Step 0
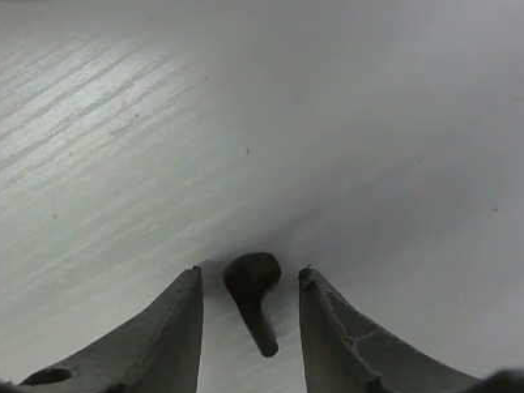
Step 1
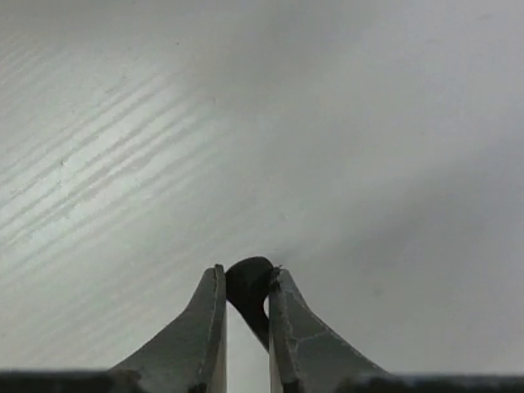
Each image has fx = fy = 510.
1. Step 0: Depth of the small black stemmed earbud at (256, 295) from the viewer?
About 14.4 cm from the camera.
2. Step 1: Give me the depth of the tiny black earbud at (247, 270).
Estimated at 14.3 cm.
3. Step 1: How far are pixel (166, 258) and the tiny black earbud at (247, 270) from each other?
roughly 4.9 cm
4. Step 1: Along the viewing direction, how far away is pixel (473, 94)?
I'd estimate 18.1 cm.
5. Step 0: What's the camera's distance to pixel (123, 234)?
The camera is 14.8 cm from pixel (123, 234).
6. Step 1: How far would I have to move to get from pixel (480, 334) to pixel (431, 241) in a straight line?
roughly 3.8 cm
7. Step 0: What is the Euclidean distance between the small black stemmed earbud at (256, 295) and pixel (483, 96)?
Approximately 8.5 cm.
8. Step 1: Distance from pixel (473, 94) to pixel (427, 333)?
approx 8.7 cm
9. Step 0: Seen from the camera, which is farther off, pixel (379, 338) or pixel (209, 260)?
Pixel (209, 260) is the more distant one.
